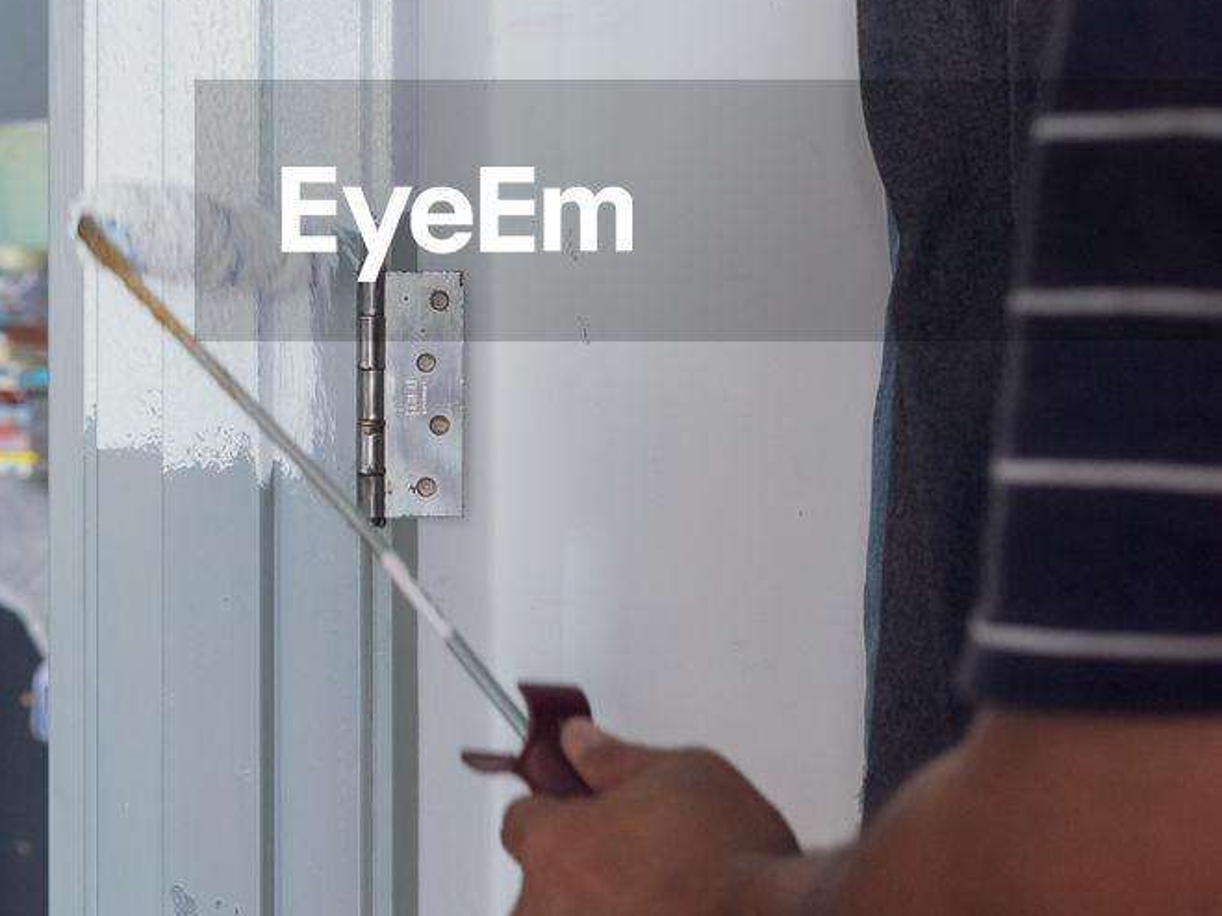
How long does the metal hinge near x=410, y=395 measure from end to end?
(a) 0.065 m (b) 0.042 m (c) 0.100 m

c

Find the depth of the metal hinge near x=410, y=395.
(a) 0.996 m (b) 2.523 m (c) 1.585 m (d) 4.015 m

a

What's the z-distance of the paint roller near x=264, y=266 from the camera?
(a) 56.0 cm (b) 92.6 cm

b

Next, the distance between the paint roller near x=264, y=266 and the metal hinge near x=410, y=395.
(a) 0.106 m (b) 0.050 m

a

